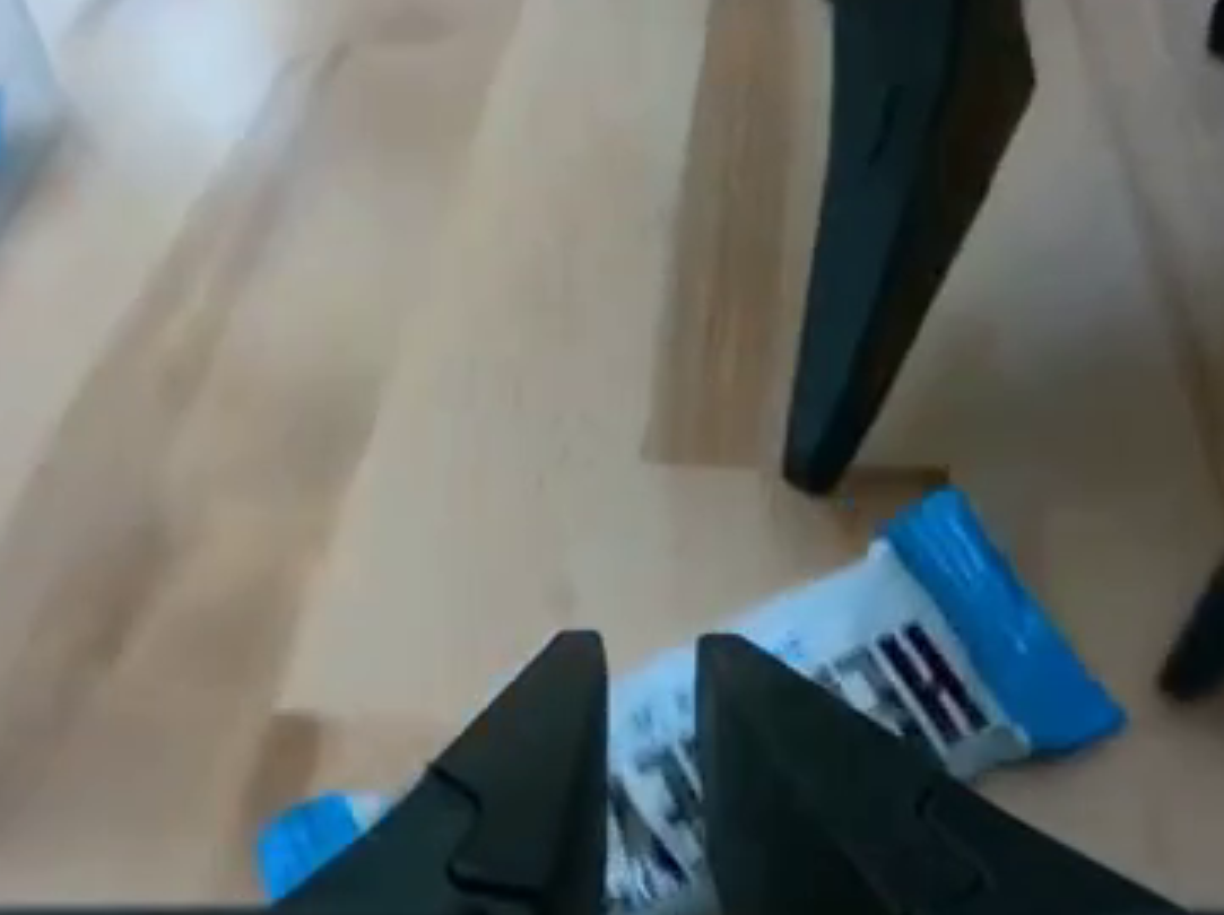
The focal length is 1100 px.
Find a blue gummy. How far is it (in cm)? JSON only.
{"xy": [1052, 696], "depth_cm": 12.0}
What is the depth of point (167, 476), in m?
0.176
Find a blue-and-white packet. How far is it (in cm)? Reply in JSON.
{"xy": [917, 632], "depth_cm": 12.4}
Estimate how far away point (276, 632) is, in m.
0.153
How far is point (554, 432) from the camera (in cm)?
16.8
